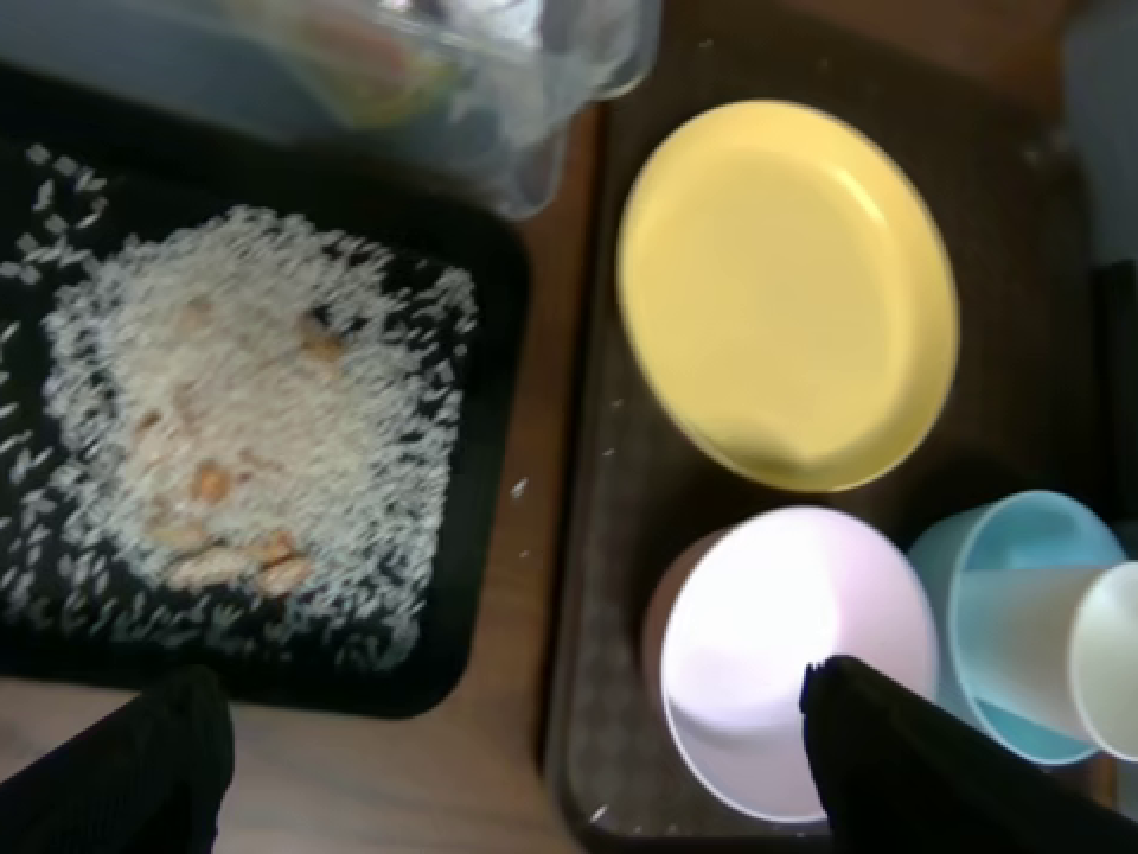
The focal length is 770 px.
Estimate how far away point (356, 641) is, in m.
0.29
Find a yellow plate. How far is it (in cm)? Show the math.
Location: (781, 264)
Edges: (788, 103), (788, 487)
Size in pixels = 487 - 103 = 384 px
True size ~ 18.3 cm
Depth = focal length * true size / size in pixels = 770 * 18.3 / 384 = 36.7 cm
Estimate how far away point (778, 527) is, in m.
0.32
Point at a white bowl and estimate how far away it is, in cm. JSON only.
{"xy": [793, 591], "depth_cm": 34.3}
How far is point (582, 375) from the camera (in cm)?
33.4
